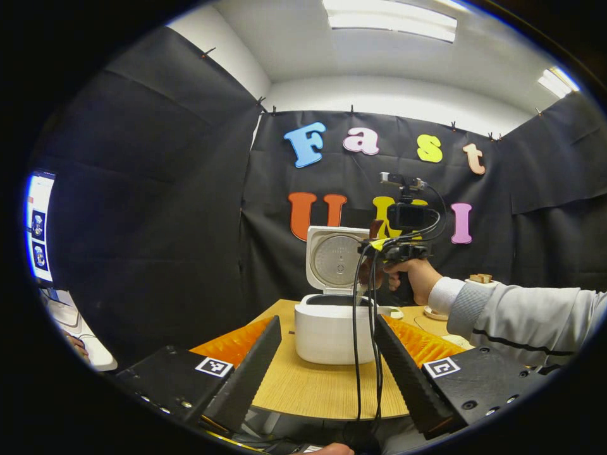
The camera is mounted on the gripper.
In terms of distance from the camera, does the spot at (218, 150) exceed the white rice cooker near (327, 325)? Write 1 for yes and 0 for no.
1
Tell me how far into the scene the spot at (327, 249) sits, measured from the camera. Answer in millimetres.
631 millimeters
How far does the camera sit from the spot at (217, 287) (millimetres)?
888 millimeters
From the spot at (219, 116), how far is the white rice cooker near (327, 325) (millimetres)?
1058 millimeters
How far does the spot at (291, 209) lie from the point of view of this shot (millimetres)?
1071 millimeters
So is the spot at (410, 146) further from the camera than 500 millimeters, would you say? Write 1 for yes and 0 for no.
1
